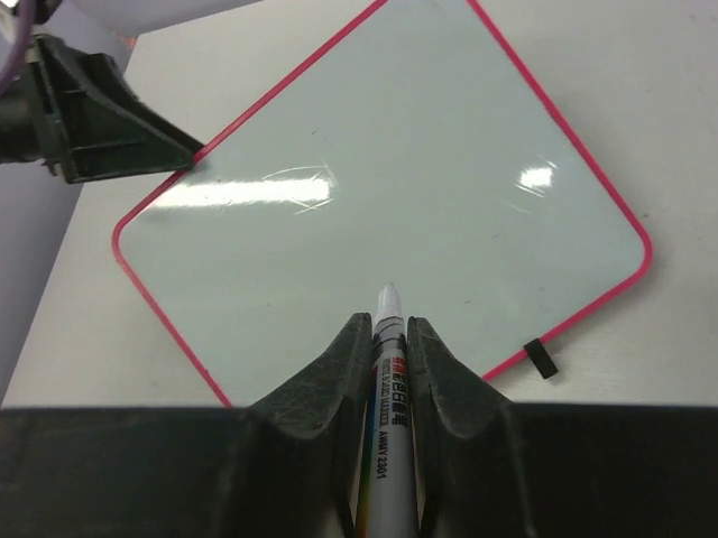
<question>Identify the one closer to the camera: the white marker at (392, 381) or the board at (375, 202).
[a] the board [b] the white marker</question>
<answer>[b]</answer>
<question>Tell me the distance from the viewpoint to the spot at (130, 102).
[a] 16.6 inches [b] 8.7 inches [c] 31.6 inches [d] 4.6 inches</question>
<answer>[a]</answer>
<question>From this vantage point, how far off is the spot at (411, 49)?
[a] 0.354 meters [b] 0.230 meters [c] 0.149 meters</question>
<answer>[a]</answer>
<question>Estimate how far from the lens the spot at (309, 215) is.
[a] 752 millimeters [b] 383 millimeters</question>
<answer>[b]</answer>
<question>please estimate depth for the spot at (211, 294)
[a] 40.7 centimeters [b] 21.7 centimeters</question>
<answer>[a]</answer>
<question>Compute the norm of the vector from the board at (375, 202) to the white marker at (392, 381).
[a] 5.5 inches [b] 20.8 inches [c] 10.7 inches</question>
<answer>[c]</answer>
